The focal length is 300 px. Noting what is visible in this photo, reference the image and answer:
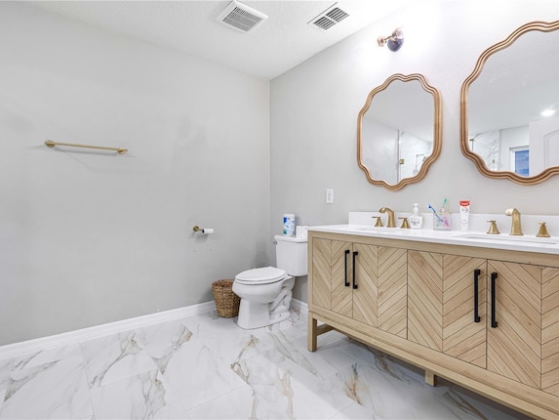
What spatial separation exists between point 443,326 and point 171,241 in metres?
2.14

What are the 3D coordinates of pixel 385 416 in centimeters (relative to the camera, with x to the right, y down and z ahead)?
(49, 96, 138)

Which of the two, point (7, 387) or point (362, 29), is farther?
point (362, 29)

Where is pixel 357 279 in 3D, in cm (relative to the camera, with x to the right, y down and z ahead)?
(45, 40, 172)

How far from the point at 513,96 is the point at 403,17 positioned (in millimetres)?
916

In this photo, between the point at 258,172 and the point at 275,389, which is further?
the point at 258,172

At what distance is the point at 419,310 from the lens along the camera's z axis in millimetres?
1417

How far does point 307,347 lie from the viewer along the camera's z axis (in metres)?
2.05

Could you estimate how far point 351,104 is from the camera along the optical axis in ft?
7.68

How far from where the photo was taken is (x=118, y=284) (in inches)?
94.2

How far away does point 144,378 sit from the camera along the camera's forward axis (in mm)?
1711

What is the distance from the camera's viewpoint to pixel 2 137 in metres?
1.98

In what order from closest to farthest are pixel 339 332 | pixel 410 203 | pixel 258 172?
pixel 410 203
pixel 339 332
pixel 258 172

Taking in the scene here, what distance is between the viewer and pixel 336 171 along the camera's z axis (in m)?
2.48

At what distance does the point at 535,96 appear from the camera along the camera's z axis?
1.45 meters

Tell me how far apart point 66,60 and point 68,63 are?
0.03m

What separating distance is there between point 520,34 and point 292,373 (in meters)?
2.17

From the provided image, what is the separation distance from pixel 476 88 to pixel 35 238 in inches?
115

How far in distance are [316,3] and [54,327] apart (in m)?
2.86

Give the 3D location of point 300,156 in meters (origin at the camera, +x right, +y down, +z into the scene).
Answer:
(0.20, -0.50, 2.82)

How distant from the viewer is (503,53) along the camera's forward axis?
5.04ft

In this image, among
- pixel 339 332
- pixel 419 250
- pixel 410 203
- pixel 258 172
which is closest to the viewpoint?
pixel 419 250
